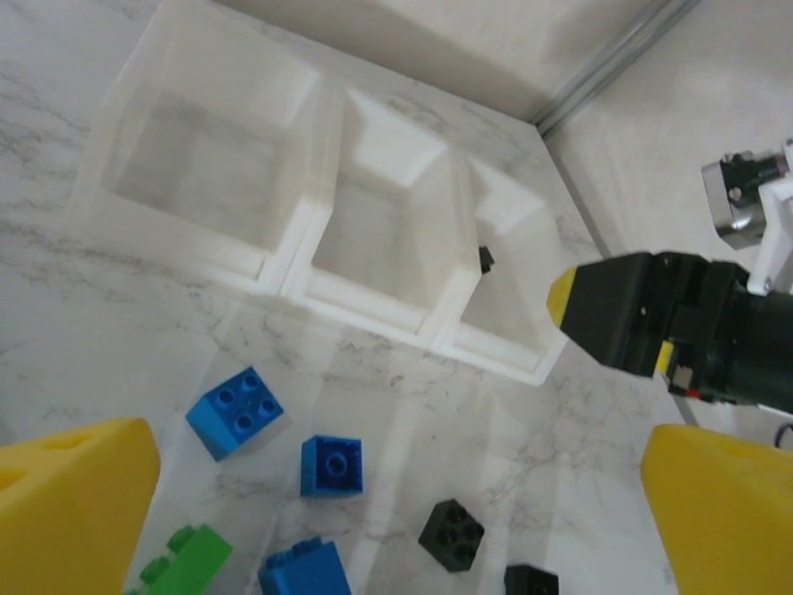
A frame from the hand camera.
Stitching this image onto the right end of a panorama, would the blue lego seen at (236, 409) sit nearer the stitch line than the far edge?
Options: yes | no
=> yes
If the camera image were accidentally flipped horizontally once, which side of the gripper would the blue brick seen at (331, 461) be on, right or left?
Options: left | right
=> right
Suppose the image is cut down the middle and the two halves trade places. Would the blue lego seen at (236, 409) then sit in the right-hand half?
Options: no | yes
=> yes
